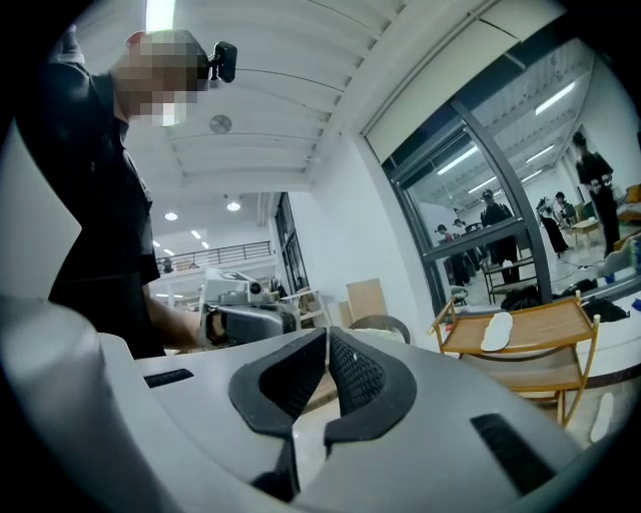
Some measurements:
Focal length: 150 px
> Depth estimate for pixel x=406, y=184, please.
A. 3.06 meters
B. 0.86 meters
C. 2.01 meters
D. 1.32 meters
D
> Depth estimate for pixel x=386, y=191, please.
A. 1.29 meters
B. 5.03 meters
C. 2.55 meters
D. 0.65 meters
A
> Depth estimate for pixel x=334, y=252, please.
A. 1.26 meters
B. 0.77 meters
C. 2.07 meters
D. 0.47 meters
C
> Depth estimate for pixel x=395, y=287, please.
A. 1.24 meters
B. 1.92 meters
C. 2.97 meters
D. 4.60 meters
A
